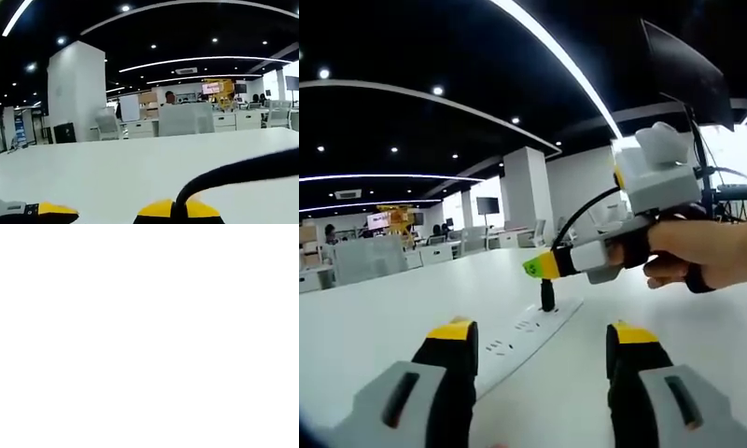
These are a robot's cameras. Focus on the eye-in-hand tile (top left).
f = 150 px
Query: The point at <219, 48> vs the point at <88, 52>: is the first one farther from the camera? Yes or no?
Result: Yes
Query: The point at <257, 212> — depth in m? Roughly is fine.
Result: 0.1 meters
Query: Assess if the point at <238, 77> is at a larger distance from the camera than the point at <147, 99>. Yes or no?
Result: Yes
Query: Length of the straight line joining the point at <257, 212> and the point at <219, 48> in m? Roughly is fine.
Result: 4.8 meters
